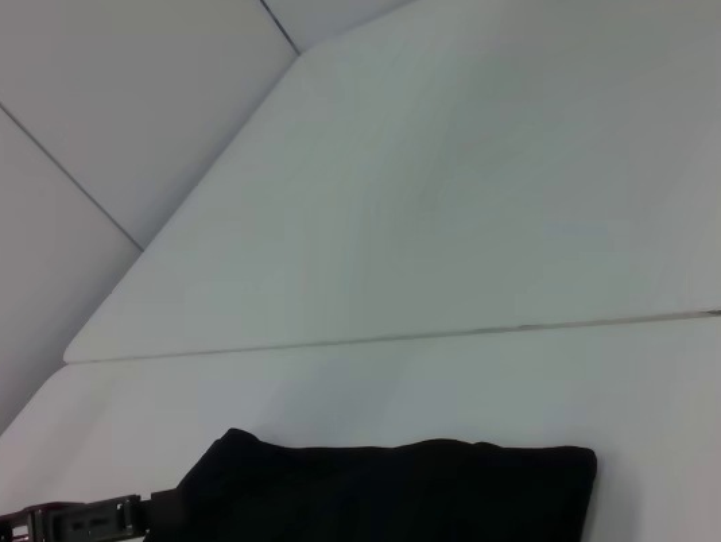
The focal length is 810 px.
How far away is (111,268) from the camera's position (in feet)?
3.32

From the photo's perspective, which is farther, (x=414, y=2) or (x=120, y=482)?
(x=414, y=2)

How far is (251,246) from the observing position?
814 mm

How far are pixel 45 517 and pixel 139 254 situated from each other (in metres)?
0.57

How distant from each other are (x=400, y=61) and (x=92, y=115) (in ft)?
1.25

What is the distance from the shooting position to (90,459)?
0.69m

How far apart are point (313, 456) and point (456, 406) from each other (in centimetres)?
9.8

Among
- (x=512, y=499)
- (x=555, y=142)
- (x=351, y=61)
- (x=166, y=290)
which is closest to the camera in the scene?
(x=512, y=499)

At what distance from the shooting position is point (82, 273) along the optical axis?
985 mm

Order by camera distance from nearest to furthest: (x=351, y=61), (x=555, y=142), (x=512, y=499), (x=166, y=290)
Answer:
1. (x=512, y=499)
2. (x=555, y=142)
3. (x=166, y=290)
4. (x=351, y=61)

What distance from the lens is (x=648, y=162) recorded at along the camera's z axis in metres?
0.53

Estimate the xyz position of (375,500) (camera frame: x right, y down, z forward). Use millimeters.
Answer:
(8, 125, 444)

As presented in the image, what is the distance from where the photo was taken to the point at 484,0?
93.8 centimetres

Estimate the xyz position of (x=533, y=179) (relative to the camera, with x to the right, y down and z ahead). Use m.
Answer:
(0.127, -0.067, 0.598)

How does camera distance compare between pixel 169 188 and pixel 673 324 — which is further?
pixel 169 188

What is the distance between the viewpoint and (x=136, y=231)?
1039 millimetres

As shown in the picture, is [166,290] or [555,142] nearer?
[555,142]

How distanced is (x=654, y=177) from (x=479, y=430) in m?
0.20

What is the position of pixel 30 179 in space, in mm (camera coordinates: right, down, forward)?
(-375, -104, 946)

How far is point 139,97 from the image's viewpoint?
3.450 ft

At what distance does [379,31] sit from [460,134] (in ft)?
1.38

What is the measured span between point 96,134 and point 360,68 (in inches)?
13.11

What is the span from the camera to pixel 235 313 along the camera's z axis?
2.383 feet
